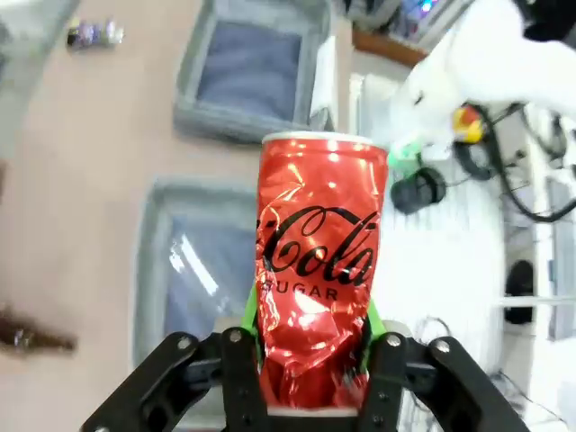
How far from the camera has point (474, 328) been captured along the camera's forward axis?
26.67 inches

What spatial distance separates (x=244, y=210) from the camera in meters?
0.47

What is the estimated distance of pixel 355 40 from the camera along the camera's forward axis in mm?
1599

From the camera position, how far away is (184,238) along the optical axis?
457 millimetres

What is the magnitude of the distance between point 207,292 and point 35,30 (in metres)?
0.71

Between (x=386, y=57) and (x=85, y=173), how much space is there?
1.74m

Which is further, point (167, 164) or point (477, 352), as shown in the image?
point (477, 352)

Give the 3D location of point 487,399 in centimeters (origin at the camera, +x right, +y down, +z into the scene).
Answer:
(5.9, 5.3, 7.4)

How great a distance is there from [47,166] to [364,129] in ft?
2.14

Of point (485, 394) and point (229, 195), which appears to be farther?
point (229, 195)

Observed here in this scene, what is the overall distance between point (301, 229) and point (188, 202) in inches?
14.41

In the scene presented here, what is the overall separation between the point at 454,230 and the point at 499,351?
1.156ft

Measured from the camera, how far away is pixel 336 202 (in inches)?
4.28

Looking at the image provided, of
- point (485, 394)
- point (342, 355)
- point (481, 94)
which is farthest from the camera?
point (481, 94)

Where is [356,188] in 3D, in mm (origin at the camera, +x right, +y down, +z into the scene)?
(23, -11, 108)

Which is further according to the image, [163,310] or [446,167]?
[446,167]

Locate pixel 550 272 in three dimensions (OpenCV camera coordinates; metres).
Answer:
(0.652, 0.128, 0.618)

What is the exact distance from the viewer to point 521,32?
315 millimetres

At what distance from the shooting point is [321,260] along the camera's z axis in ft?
0.37

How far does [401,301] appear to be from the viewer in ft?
2.18

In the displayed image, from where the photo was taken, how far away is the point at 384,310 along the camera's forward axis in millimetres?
651

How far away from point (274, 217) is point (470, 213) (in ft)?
2.62

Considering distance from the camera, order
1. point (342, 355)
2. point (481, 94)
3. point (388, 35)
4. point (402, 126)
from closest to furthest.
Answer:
point (342, 355) → point (481, 94) → point (402, 126) → point (388, 35)
